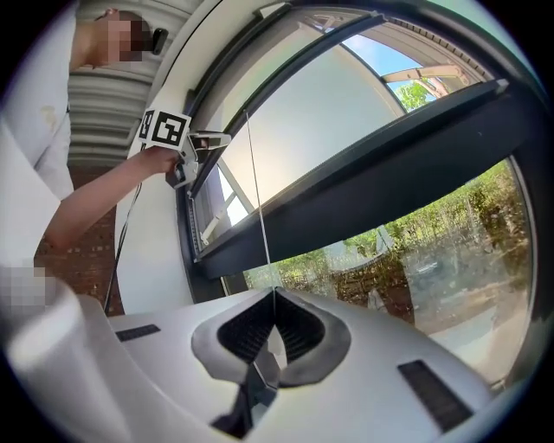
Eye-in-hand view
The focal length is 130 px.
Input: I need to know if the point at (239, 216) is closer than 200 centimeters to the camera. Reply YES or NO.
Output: YES.
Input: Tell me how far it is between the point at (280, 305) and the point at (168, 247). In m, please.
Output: Somewhere around 0.519 meters.
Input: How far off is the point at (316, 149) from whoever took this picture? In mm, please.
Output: It's about 467 millimeters away.
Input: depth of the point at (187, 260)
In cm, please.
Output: 41.3 centimeters.
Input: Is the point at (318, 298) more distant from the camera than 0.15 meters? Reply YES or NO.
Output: NO.
